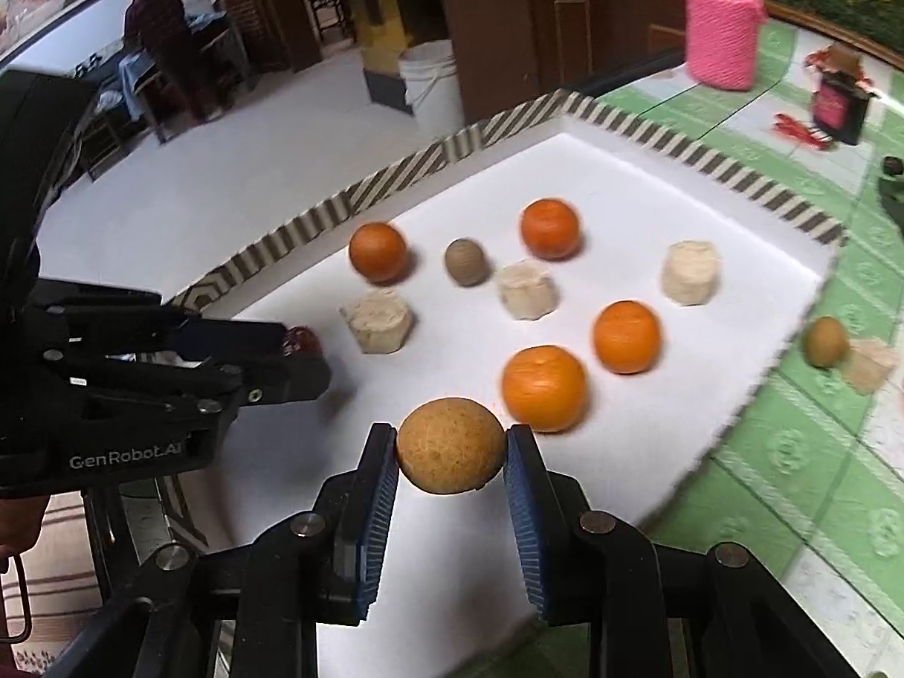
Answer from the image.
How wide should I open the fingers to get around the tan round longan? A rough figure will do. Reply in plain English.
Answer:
1 inch wide.
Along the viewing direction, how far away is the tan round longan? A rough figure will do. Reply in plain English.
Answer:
Somewhere near 4 inches.
